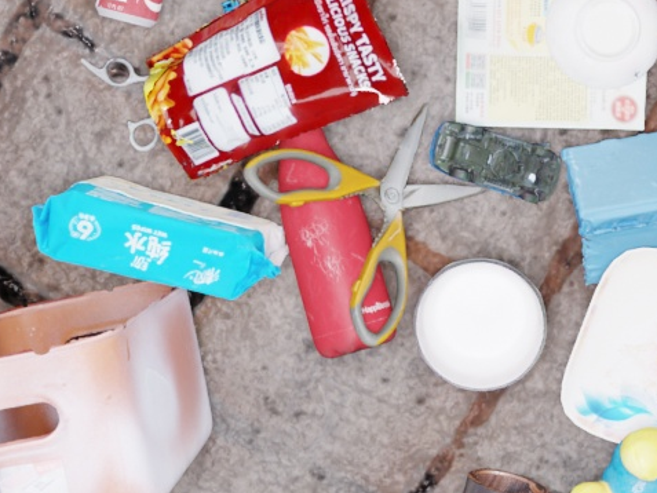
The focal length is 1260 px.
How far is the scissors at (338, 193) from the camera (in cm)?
107.8
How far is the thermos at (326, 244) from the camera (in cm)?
110.5
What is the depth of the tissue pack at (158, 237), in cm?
108.6
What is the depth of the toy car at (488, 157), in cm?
111.3
